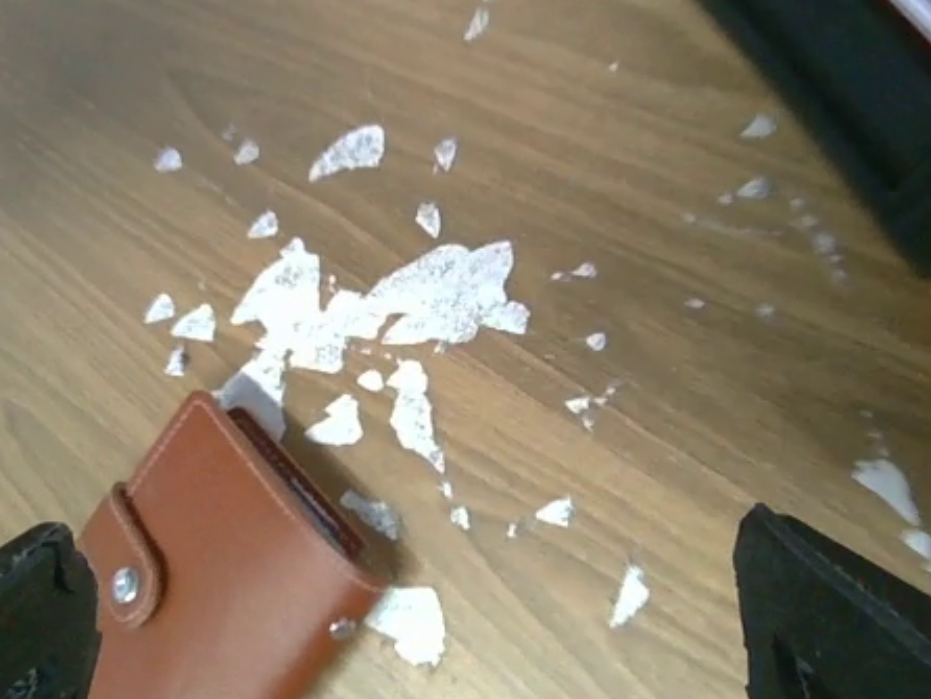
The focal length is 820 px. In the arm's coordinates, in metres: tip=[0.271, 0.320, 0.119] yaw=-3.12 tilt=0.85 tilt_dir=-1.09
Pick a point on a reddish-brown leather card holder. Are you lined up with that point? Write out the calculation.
Reddish-brown leather card holder: at (234, 581)
Where the gripper would land if lowered vertically: (627, 542)
Gap right in the picture: about -0.098 m
Gap up in the picture: about -0.010 m
Picture right, in the arm's axes = (cos(yaw), sin(yaw)) = (cos(-3.12), sin(-3.12)) = (-1.000, -0.022)
Picture up, in the arm's axes = (-sin(yaw), cos(yaw)) = (0.022, -1.000)
Move = gap right * picture right + gap up * picture up = -0.098 * (-1.000, -0.022) + (-0.010) * (0.022, -1.000) = (0.098, 0.012) m
Target = tip + move = (0.271, 0.320) + (0.098, 0.012) = (0.369, 0.332) m
Length of the move = sqrt(0.098^2 + 0.012^2) = 0.099 m
Lined up (within 0.02 m)? 0.099 >= 0.02, so no
